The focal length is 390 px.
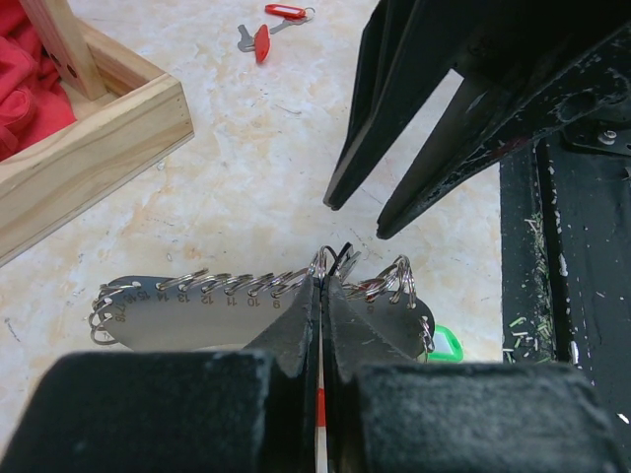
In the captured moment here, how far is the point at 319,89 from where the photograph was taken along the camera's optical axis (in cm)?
36.6

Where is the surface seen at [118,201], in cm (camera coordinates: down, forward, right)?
(-2.6, 27.8, -14.7)

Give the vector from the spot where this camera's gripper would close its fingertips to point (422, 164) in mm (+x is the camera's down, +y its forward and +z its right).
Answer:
(-47, 0, 39)

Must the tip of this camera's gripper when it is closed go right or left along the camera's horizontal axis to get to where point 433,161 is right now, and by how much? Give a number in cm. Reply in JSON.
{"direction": "right", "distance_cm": 4.0}

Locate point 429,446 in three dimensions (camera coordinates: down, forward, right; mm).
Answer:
(16, 30, 8)

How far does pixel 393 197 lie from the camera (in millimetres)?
158

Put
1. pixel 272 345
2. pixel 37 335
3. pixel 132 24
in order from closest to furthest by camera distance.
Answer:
pixel 272 345, pixel 37 335, pixel 132 24

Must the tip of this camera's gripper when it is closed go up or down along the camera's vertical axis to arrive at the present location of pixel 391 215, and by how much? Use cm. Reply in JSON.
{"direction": "up", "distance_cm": 2.8}

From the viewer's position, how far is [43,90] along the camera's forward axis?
0.31 meters

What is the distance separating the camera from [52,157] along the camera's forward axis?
23.2cm

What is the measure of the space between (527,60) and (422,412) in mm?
126

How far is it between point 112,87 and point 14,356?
22.2cm

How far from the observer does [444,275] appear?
259 mm

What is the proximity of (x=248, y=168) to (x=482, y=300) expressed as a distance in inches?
7.67

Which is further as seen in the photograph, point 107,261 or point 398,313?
point 107,261

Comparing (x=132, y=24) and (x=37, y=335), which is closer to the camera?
(x=37, y=335)

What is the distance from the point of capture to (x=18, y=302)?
232mm

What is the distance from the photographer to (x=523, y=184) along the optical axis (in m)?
0.33

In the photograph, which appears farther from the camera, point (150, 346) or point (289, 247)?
point (289, 247)

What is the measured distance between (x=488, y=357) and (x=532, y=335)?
4.9cm

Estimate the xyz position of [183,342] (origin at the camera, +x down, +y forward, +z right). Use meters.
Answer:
(0.049, 0.180, -0.064)

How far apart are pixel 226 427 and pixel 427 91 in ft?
0.35

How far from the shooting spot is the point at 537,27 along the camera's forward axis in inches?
4.66

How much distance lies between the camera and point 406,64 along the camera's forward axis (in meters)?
0.11

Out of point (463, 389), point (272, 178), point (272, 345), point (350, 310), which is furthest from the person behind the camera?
point (272, 178)

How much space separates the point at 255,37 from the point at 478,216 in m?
0.28

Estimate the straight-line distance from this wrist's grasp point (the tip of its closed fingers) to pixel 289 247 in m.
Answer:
0.12
